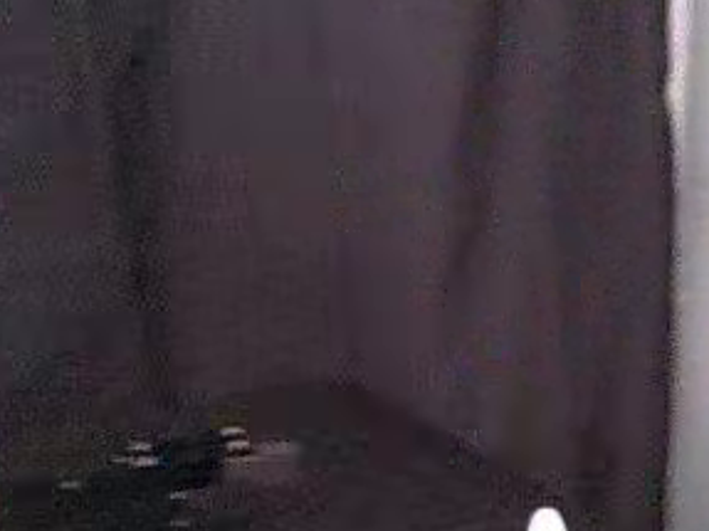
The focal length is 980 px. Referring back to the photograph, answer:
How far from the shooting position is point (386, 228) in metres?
0.920

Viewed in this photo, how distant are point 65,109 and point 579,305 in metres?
0.485

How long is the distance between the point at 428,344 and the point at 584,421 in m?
0.175

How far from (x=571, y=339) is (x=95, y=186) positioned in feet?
1.496

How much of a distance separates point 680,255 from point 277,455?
1.936ft

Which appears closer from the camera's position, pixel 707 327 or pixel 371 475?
pixel 371 475

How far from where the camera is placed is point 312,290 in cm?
92.3

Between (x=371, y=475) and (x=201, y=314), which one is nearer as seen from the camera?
(x=371, y=475)

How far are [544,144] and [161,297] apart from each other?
0.374m

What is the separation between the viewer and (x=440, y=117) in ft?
2.950

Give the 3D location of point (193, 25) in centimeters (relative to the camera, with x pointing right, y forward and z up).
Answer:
(-12.7, 83.2, 19.2)

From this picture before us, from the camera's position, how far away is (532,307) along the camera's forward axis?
0.943 m

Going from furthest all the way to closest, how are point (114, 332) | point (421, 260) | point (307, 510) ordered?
point (421, 260)
point (114, 332)
point (307, 510)

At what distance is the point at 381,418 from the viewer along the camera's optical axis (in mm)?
847

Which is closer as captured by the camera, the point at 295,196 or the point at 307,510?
the point at 307,510

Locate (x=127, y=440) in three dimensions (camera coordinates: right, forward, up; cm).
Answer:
(-18.7, 83.0, -14.7)

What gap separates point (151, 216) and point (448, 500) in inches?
14.39

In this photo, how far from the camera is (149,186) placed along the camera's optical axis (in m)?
0.854

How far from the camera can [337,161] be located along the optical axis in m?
0.896

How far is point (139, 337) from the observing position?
886 millimetres

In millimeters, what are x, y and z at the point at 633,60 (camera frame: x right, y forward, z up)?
(253, 872, 185)

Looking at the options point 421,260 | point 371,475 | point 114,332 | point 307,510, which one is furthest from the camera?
point 421,260

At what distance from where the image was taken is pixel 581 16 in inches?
34.58
